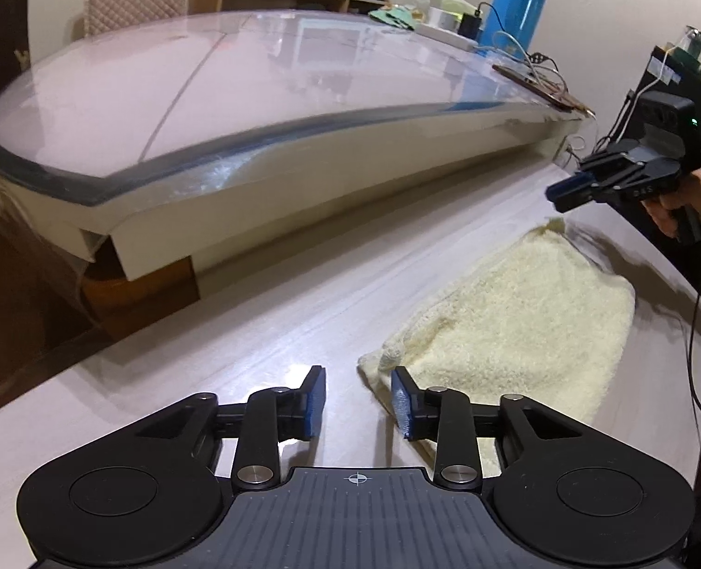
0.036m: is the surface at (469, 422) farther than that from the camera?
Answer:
Yes.
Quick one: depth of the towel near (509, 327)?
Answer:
0.217m.
